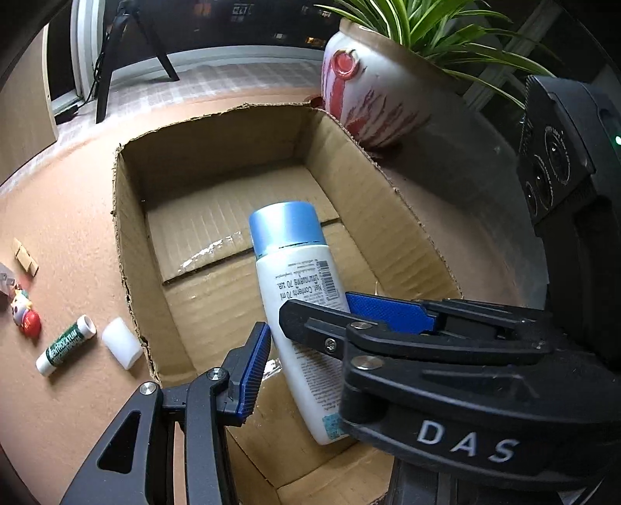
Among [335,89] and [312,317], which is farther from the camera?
[335,89]

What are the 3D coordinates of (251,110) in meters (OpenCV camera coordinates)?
(-0.046, -0.120, 0.153)

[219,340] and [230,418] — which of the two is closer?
[230,418]

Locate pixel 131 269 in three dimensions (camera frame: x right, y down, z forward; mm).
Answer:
(-91, 2, 96)

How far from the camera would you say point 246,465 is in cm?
11.1

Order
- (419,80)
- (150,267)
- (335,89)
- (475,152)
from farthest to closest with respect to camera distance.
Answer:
(475,152), (335,89), (419,80), (150,267)

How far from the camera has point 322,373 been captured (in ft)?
0.39

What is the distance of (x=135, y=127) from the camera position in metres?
0.19

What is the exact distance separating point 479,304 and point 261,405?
0.14 m

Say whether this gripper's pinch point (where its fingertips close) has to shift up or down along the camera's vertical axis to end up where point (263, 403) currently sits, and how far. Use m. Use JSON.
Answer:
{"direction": "down", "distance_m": 0.053}

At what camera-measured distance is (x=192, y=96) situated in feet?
0.79

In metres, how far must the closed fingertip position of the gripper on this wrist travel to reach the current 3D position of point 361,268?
0.08

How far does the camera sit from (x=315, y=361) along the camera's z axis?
11.8 centimetres

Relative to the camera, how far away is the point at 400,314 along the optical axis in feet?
0.39

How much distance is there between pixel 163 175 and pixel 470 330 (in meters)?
0.23

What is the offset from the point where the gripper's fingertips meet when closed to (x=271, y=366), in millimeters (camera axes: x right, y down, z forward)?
(-26, 31, 13)

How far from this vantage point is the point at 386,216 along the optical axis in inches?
6.78

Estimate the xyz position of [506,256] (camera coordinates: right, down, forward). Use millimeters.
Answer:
(343, -15, 317)

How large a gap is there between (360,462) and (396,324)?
0.318 ft

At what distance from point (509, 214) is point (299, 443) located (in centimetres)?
59.1

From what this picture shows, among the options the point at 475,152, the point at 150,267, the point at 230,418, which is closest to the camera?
the point at 230,418

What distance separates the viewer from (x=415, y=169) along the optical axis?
30.2 cm

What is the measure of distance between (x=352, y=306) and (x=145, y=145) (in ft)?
0.59

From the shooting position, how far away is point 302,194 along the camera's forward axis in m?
0.21

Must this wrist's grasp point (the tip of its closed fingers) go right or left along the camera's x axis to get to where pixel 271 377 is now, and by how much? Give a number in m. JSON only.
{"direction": "left", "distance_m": 0.025}

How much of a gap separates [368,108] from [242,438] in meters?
0.30

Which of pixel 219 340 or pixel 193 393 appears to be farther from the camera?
pixel 219 340
